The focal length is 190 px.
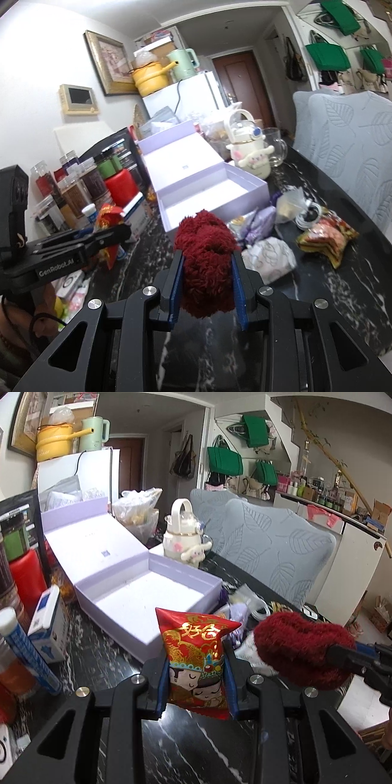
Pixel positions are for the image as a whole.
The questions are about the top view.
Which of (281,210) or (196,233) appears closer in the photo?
(196,233)

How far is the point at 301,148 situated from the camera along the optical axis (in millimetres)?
912

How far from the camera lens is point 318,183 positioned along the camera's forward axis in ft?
1.24

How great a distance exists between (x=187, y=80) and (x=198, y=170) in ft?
2.86

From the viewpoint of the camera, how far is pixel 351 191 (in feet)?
1.20

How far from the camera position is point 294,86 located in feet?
6.93

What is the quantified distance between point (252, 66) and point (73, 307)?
4403mm

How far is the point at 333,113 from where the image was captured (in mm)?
422

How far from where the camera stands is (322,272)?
7.82 inches

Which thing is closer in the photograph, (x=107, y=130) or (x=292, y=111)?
(x=107, y=130)

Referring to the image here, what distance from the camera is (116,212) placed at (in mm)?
187

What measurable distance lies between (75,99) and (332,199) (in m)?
0.95

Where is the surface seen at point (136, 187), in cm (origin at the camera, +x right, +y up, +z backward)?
(-18.6, 2.8, -55.8)

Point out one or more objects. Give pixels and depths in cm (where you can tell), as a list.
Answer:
- glass mug (277, 147)
- pouch (109, 223): 18.5 cm
- white water bottle (251, 151)

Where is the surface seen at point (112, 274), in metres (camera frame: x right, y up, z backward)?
(-0.192, -0.174, -0.364)

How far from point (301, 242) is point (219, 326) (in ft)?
0.54

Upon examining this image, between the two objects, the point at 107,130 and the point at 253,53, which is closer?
the point at 107,130

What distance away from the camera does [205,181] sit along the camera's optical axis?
0.55 meters
